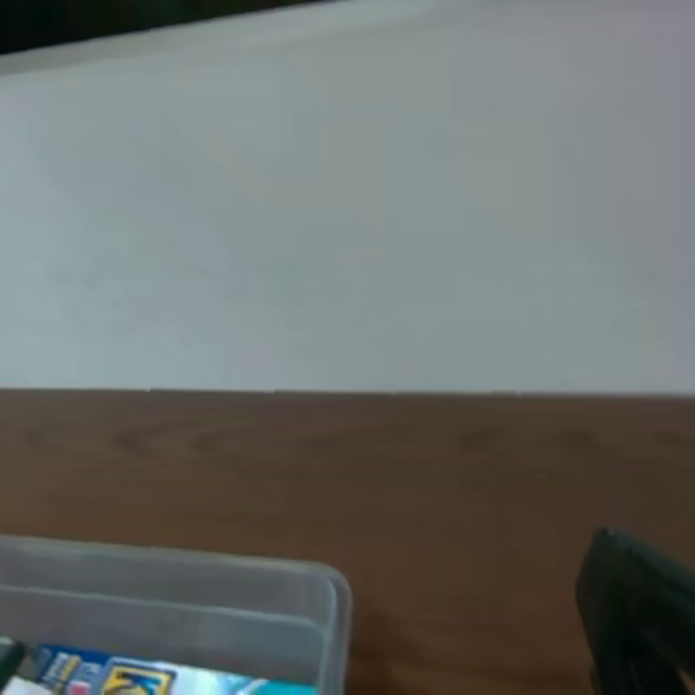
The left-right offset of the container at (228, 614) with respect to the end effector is 0.021 metres to the left.
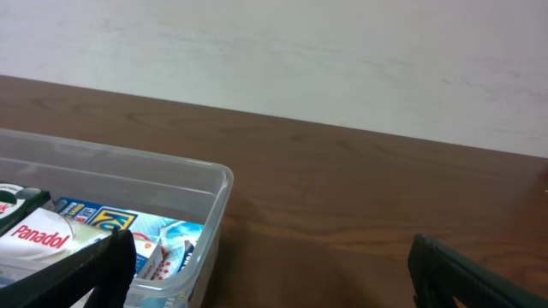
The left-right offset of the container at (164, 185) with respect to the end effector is 0.107 metres to the left.
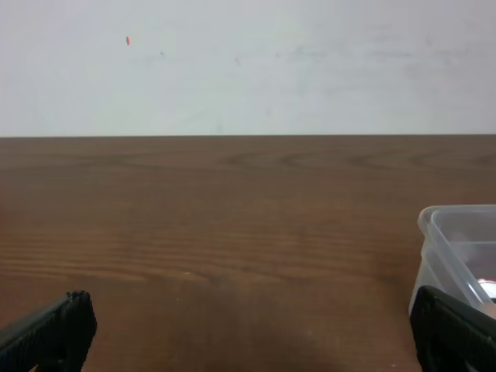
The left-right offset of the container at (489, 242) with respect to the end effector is 0.195 metres to the right.
